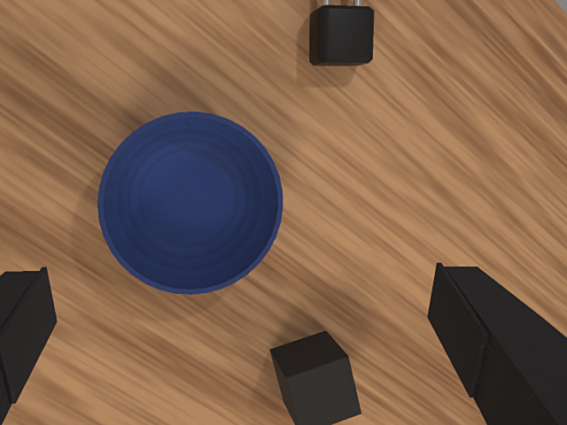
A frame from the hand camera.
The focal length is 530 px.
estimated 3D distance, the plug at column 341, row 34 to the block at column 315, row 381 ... 20 cm
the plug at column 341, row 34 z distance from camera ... 30 cm
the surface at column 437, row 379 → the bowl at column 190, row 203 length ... 22 cm
